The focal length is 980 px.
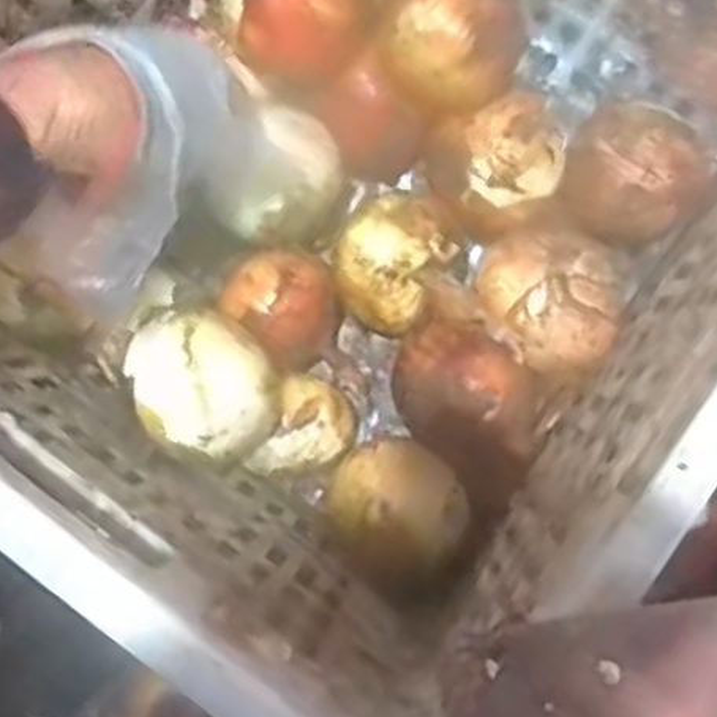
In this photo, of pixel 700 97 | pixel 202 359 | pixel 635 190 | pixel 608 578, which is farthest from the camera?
pixel 700 97

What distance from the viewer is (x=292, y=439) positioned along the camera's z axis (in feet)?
1.725

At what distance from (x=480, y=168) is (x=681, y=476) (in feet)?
0.800

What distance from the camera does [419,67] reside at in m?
0.468

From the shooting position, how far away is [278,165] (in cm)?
49.6

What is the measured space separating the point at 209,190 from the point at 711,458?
0.285 meters

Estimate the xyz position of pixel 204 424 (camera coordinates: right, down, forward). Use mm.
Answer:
(-72, 30, 464)

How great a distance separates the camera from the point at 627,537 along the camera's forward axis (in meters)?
0.313

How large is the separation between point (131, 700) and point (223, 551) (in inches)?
6.91

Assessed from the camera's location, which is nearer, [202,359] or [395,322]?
[202,359]

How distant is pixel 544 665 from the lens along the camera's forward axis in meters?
0.301

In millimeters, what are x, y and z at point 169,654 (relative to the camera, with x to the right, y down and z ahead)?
(-63, 97, 332)

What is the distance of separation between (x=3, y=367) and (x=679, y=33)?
0.421 metres

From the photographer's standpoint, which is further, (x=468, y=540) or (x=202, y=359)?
(x=468, y=540)

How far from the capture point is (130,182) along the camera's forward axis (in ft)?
1.302

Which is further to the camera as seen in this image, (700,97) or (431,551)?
(700,97)

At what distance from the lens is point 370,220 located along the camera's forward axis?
1.734 ft

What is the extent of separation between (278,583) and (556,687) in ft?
0.523

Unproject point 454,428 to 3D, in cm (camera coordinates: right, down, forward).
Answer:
(5.0, 3.6, 52.3)

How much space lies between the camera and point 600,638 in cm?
30.0

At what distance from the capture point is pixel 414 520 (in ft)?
1.688

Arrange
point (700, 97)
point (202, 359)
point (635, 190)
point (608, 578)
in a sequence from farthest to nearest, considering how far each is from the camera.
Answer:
point (700, 97)
point (635, 190)
point (202, 359)
point (608, 578)

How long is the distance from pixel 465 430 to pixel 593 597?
0.709 feet
